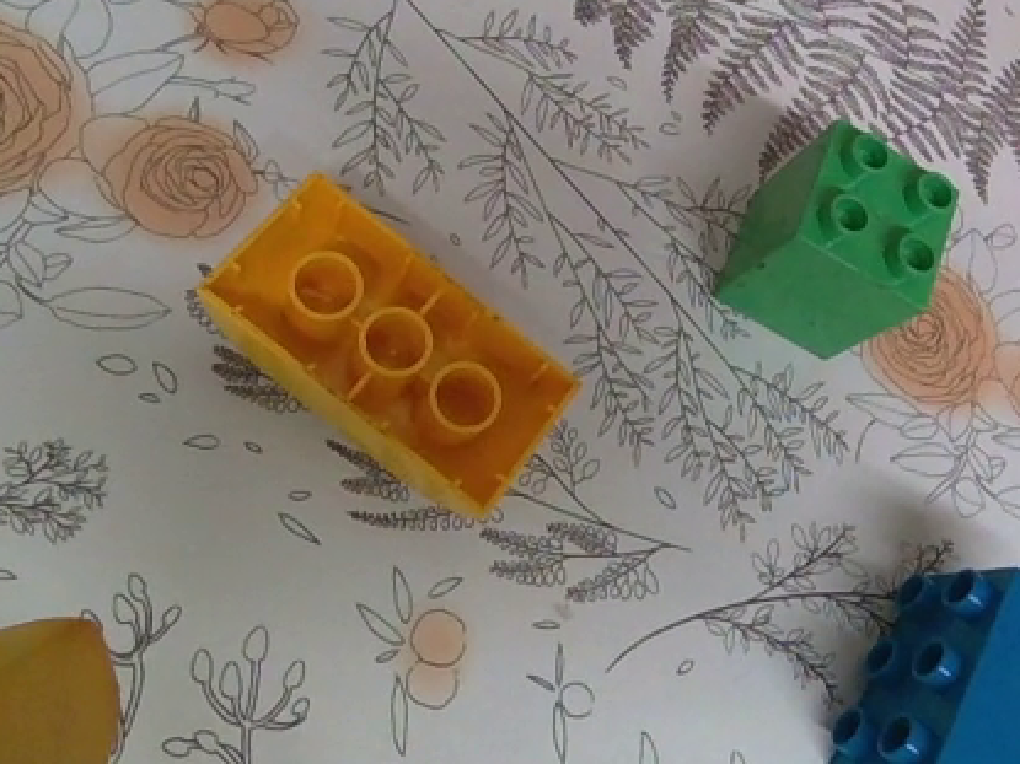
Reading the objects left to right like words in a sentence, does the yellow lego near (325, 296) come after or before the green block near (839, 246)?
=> before
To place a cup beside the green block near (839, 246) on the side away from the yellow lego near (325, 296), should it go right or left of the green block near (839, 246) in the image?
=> right
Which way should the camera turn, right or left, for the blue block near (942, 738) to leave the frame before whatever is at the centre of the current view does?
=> left
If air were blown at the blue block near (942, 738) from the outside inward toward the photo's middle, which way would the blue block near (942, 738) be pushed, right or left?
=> left
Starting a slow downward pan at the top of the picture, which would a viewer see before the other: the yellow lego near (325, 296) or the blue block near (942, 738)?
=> the yellow lego
